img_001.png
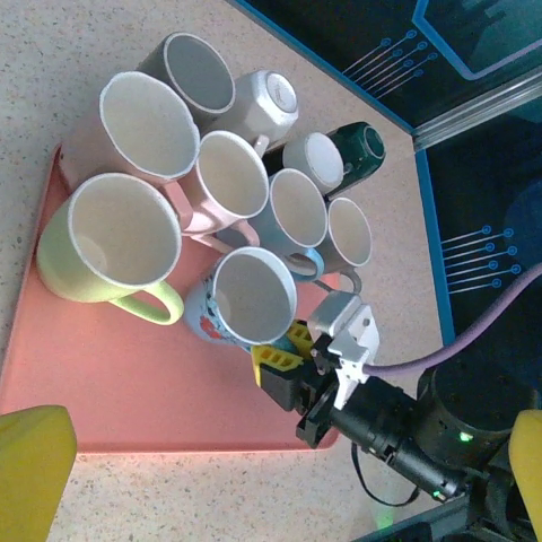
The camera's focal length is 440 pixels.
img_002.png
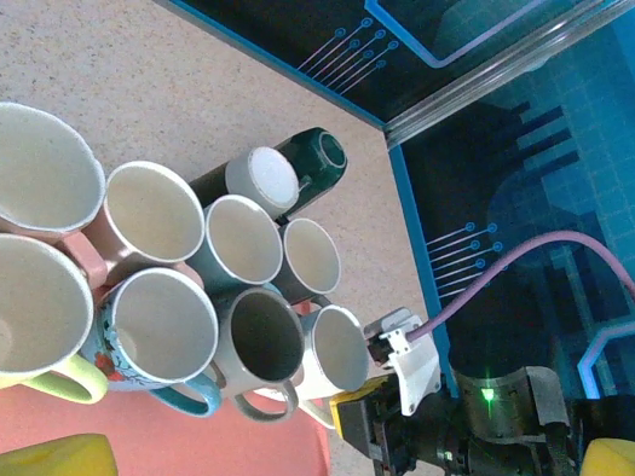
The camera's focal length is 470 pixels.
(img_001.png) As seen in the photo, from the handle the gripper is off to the right.
